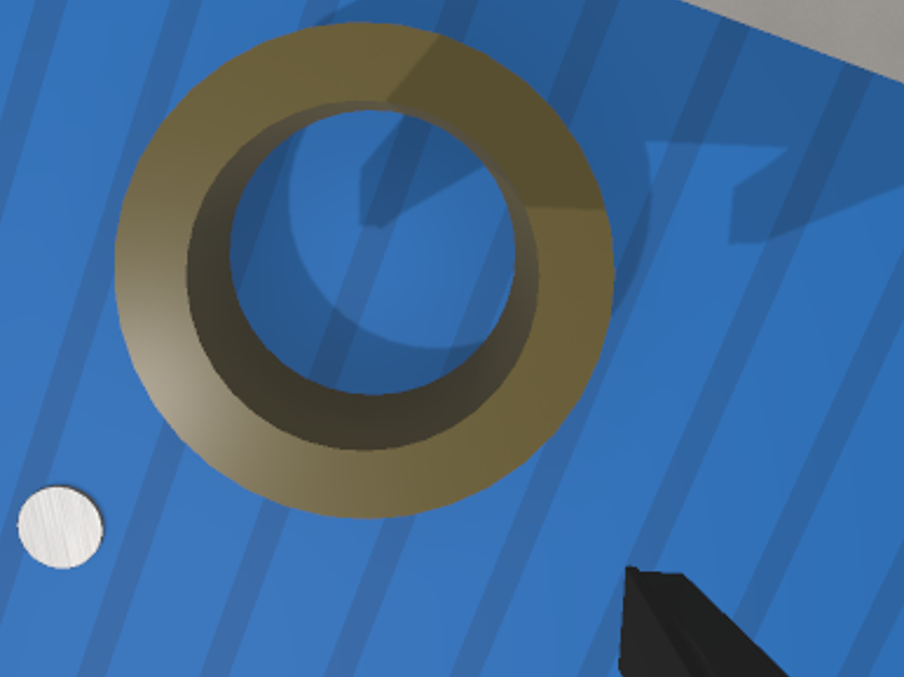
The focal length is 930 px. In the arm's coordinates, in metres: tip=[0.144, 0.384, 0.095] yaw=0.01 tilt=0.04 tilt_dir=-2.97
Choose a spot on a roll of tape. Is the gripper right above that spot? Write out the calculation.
Roll of tape: pixel (300, 415)
Spot straight below the gripper: (355, 359)
Offset right in the picture ~ -0.011 m
Offset up in the picture ~ -0.007 m
Picture right, in the arm's axes = (cos(yaw), sin(yaw)) = (cos(0.01), sin(0.01)) = (1.000, 0.010)
Picture up, in the arm's axes = (-sin(yaw), cos(yaw)) = (-0.010, 1.000)
Move = offset right * picture right + offset up * picture up = -0.011 * (1.000, 0.010) + (-0.007) * (-0.010, 1.000) = (-0.011, -0.007) m
Goal = tip + move = (0.144, 0.384) + (-0.011, -0.007) = (0.133, 0.377) m
Distance to move = sqrt((-0.011)**2 + (-0.007)**2) = 0.013 m
Lined up (within 0.02 m)? 0.013 < 0.02, so yes
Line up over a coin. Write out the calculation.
Coin: pixel (62, 525)
Spot straight below the gripper: (355, 359)
Offset right in the picture ~ -0.082 m
Offset up in the picture ~ -0.050 m
Picture right, in the arm's axes = (cos(yaw), sin(yaw)) = (cos(0.01), sin(0.01)) = (1.000, 0.010)
Picture up, in the arm's axes = (-sin(yaw), cos(yaw)) = (-0.010, 1.000)
Move = offset right * picture right + offset up * picture up = -0.082 * (1.000, 0.010) + (-0.050) * (-0.010, 1.000) = (-0.082, -0.051) m
Goal = tip + move = (0.144, 0.384) + (-0.082, -0.051) = (0.062, 0.333) m
Distance to move = sqrt((-0.082)**2 + (-0.051)**2) = 0.097 m
Lined up before the move (within 0.02 m)? 0.097 >= 0.02, so no
